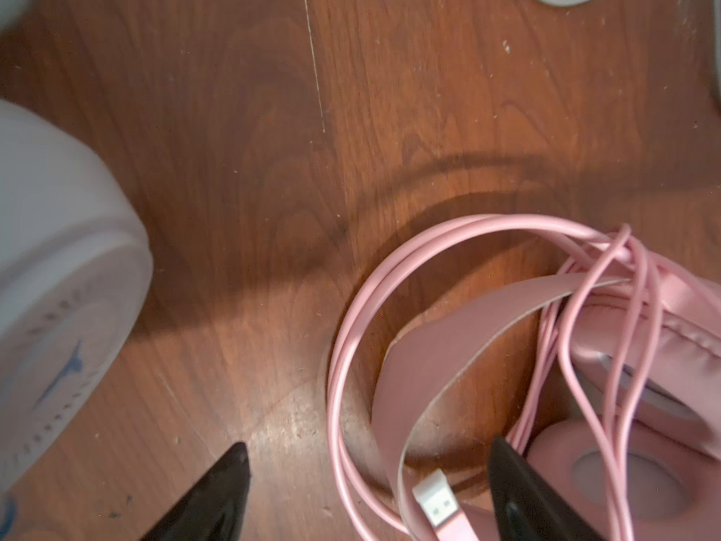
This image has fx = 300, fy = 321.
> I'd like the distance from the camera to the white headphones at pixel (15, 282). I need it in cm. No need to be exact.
~6 centimeters
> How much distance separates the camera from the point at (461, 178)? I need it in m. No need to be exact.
~0.16 meters
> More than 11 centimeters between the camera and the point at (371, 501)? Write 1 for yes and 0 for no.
1
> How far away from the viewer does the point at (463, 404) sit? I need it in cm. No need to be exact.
~18 centimeters
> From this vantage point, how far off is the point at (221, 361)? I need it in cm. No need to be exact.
~14 centimeters
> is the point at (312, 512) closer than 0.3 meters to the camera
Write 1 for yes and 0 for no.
1
